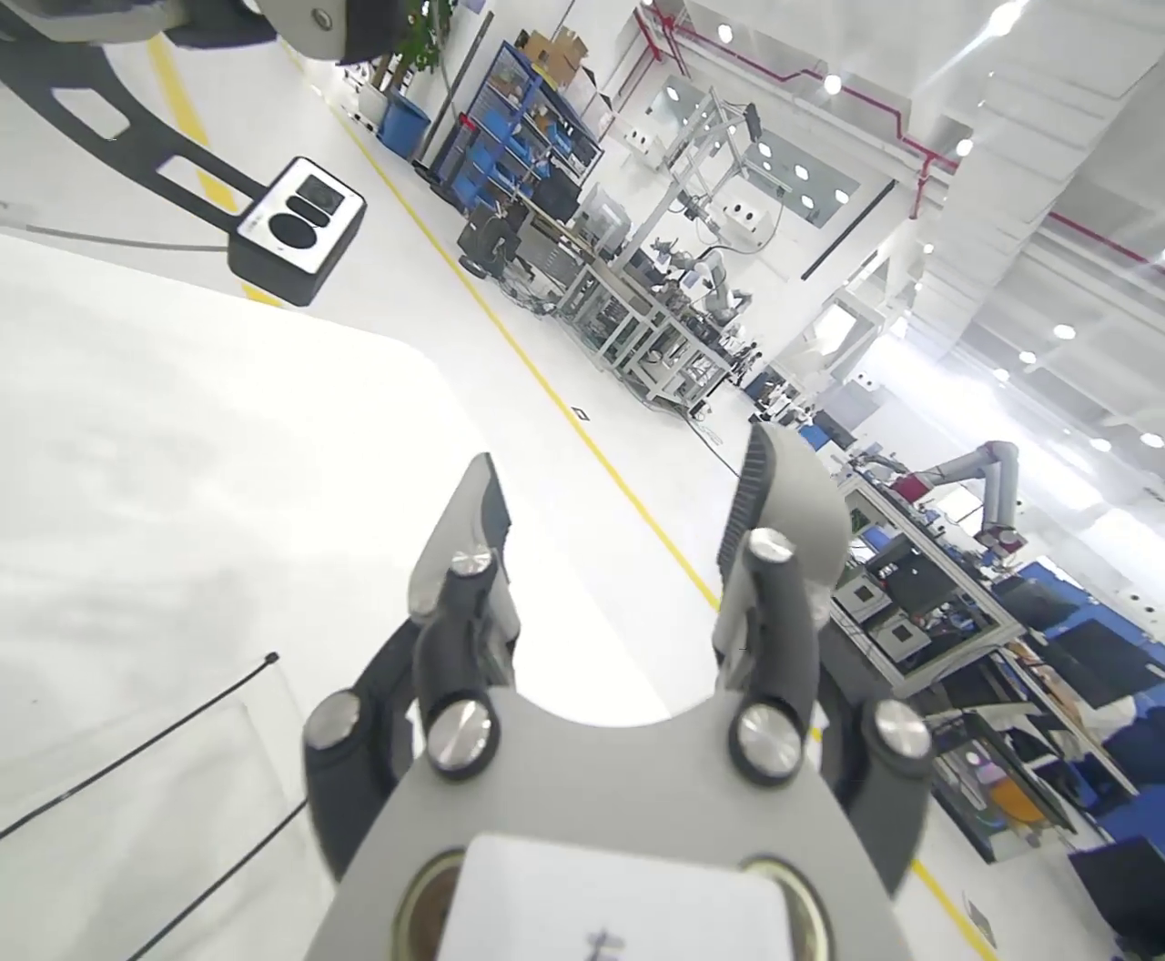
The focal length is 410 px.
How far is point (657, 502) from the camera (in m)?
2.640
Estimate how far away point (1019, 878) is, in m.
2.347
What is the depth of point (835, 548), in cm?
8.1
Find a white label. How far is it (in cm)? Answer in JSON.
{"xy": [528, 899], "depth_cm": 4.1}
